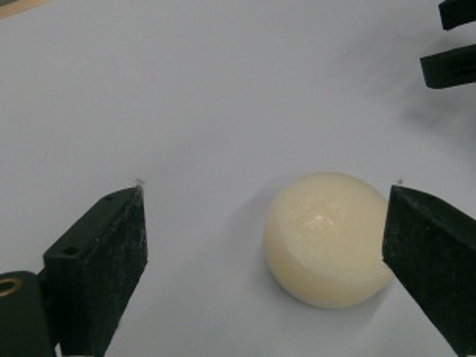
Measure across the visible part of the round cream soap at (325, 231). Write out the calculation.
Real span ≈ 6.6 cm
Edges: (321, 172), (332, 307)
Span in pixels = √((332 − 321)² + (307 − 172)²) = 135 px
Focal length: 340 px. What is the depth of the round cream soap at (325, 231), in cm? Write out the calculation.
Distance from the camera = focal length × real span / span in pixels = 340 × 6.6 / 135 = 16.6 cm
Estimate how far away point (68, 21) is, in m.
0.33
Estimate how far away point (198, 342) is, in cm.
16.1
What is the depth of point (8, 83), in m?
0.27
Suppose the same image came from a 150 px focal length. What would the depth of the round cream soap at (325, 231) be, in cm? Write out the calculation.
Distance from the camera = focal length × real span / span in pixels = 150 × 6.6 / 135 = 7.3 cm
